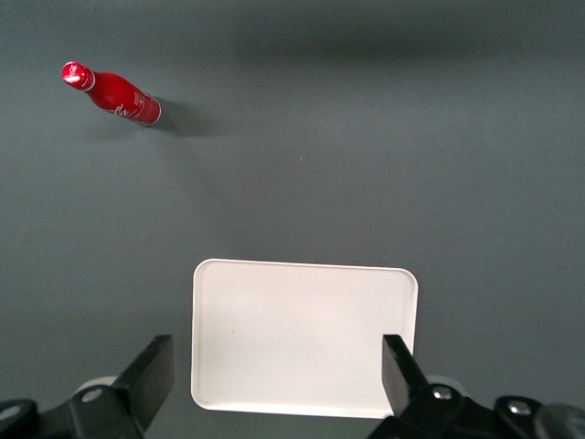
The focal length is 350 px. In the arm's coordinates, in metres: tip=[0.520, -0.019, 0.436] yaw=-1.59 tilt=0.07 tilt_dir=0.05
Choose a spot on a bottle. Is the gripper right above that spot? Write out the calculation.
Bottle: at (111, 91)
Going straight down, the gripper lands at: (293, 237)
Error right in the image ≈ -0.227 m
Error up in the image ≈ 0.205 m
Image right, in the arm's axes = (cos(yaw), sin(yaw)) = (cos(-1.59), sin(-1.59)) = (-0.019, -1.000)
Image up, in the arm's axes = (-sin(yaw), cos(yaw)) = (1.000, -0.019)
Move = error right * image right + error up * image up = -0.227 * (-0.019, -1.000) + 0.205 * (1.000, -0.019) = (0.209, 0.223) m
Target = tip + move = (0.520, -0.019) + (0.209, 0.223) = (0.729, 0.204) m
Distance to move = sqrt(0.209^2 + 0.223^2) = 0.306 m
Lined up (within 0.02 m)? 0.306 >= 0.02, so no
